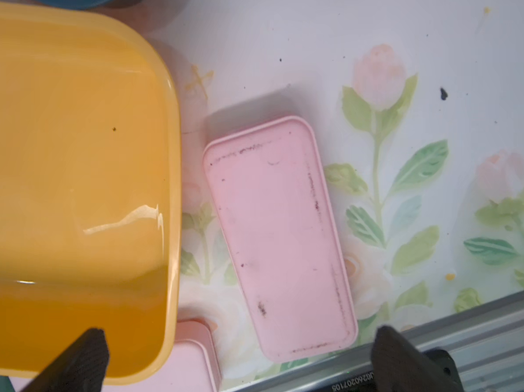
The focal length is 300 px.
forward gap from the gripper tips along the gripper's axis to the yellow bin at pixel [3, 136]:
6.8in
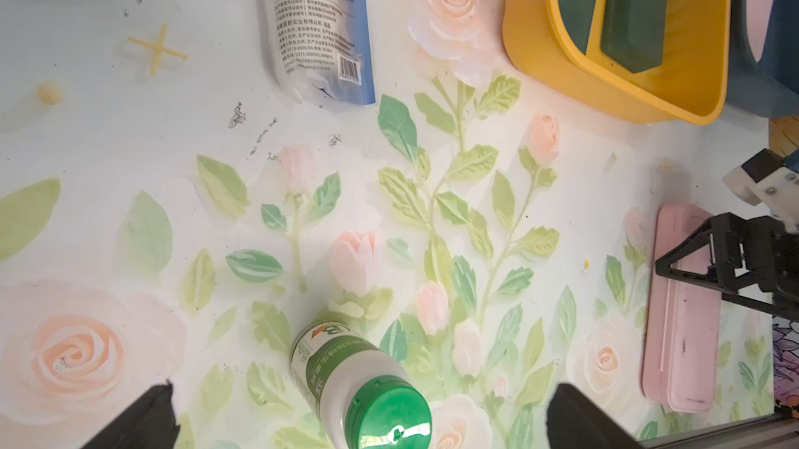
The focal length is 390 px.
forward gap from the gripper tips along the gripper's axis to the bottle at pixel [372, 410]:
2.0in
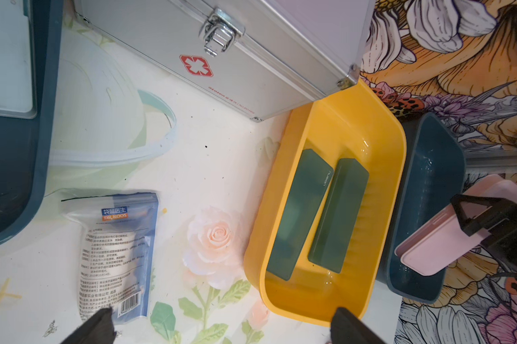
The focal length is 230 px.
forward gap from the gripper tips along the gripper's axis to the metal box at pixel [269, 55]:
7.0in
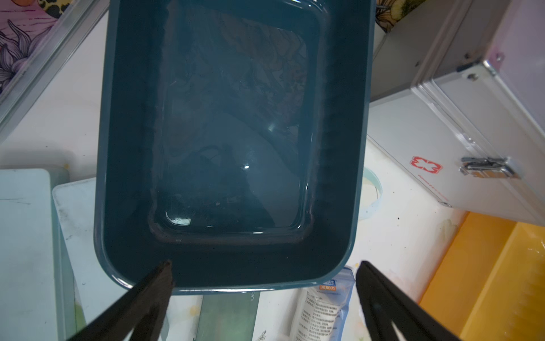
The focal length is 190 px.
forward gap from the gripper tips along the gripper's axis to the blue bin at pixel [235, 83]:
7.8in
